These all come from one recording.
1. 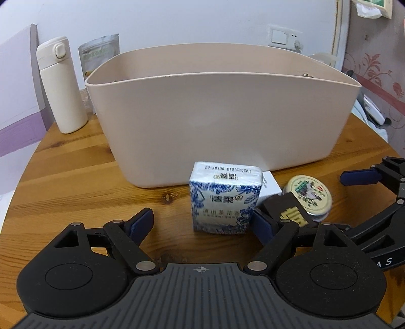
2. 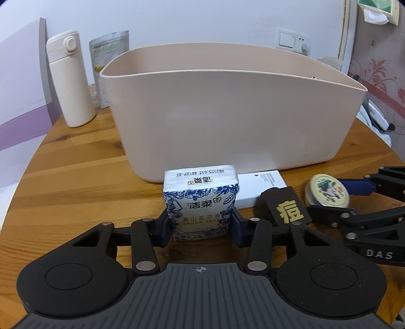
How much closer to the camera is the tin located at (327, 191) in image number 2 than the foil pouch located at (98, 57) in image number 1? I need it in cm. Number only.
13
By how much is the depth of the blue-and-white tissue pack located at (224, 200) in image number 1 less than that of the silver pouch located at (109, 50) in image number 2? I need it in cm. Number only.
17
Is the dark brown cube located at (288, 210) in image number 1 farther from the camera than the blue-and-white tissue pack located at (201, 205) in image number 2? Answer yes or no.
yes
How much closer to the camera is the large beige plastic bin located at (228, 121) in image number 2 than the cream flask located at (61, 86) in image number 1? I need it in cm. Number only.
9
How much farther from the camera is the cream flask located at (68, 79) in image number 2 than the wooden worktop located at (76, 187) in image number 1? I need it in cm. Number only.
4
